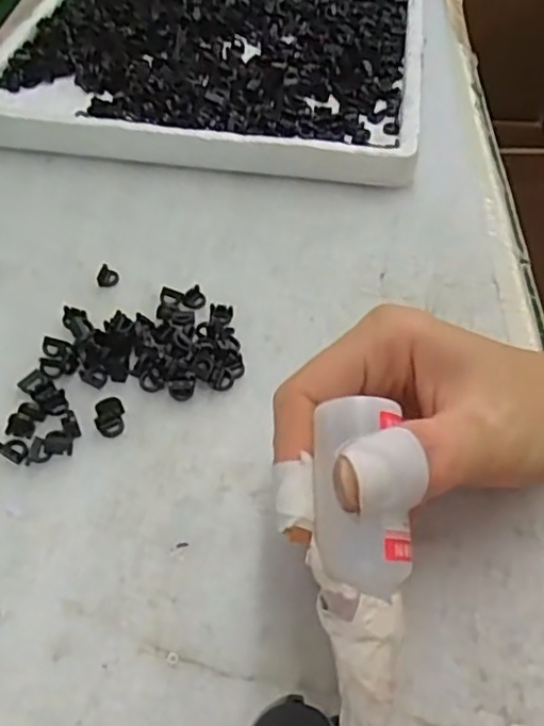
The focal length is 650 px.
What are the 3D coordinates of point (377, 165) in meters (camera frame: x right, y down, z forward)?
(0.053, -0.100, 0.339)

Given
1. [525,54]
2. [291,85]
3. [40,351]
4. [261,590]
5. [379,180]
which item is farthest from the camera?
[525,54]

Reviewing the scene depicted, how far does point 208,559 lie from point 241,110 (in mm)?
253

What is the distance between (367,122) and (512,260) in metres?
0.115

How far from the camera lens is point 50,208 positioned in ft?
1.106

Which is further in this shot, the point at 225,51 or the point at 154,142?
the point at 225,51

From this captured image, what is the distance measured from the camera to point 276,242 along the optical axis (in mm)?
320

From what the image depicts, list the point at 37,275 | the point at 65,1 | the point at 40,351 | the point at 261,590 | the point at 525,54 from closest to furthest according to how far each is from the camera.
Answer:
1. the point at 261,590
2. the point at 40,351
3. the point at 37,275
4. the point at 65,1
5. the point at 525,54

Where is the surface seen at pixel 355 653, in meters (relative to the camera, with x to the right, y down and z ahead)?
(0.020, 0.071, 0.155)

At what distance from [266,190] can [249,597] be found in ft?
0.733

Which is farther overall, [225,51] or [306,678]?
[225,51]

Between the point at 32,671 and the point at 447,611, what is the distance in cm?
12.8

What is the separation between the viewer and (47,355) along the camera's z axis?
0.858 feet

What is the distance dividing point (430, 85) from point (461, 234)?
12.9 cm

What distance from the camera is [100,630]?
0.193m

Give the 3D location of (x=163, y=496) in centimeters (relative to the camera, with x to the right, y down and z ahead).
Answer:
(-3.9, 4.8, 22.6)

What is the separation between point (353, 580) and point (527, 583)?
8.4 centimetres

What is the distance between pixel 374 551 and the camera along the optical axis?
6.41 inches

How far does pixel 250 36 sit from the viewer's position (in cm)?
43.0

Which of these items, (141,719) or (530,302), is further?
(530,302)

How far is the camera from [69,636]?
19.1 cm

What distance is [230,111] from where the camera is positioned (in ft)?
1.180

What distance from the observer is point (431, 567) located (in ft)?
0.696
